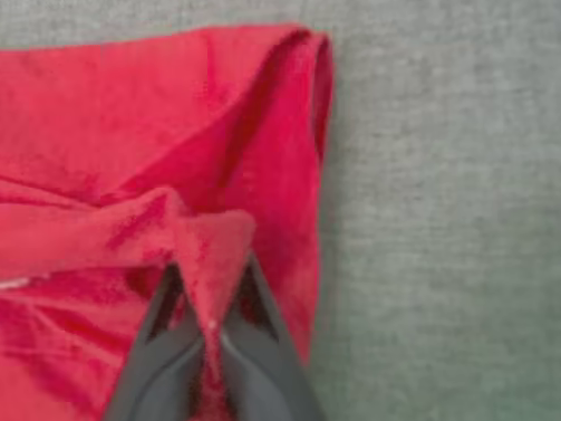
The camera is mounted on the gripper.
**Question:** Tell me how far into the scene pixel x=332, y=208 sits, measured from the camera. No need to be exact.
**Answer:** 12 centimeters.

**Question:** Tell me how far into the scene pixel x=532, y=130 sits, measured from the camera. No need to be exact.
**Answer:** 11 centimeters.

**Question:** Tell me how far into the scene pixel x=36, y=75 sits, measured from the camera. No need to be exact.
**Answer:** 14 centimeters.

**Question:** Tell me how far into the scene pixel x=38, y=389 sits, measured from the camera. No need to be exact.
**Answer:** 12 centimeters.

